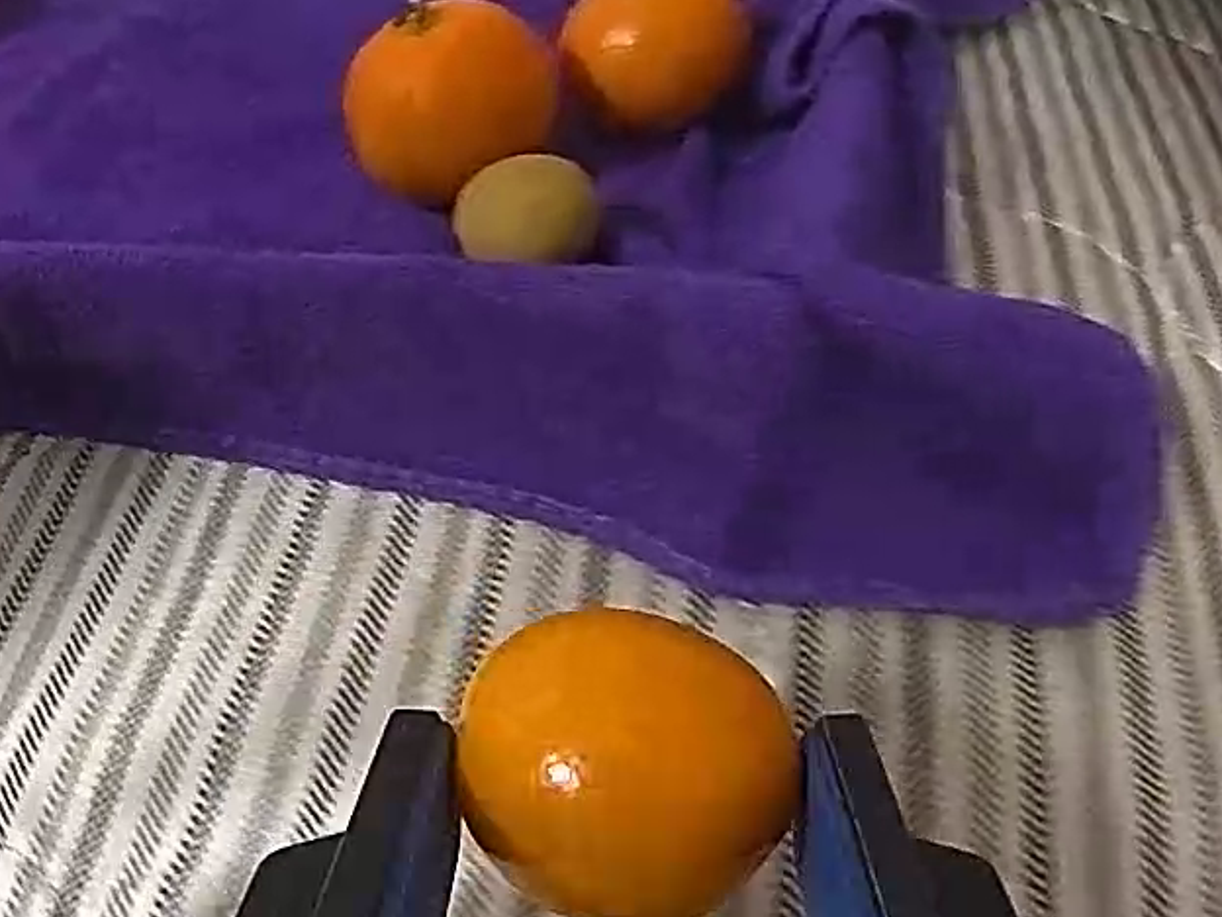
- Taking min over x of the image's centre point and the purple towel located at x=210, y=261, which would be picked, the object or the centre?
- The object.
- Does the purple towel located at x=210, y=261 come before or after the image centre in a right-to-left scan?
- After.
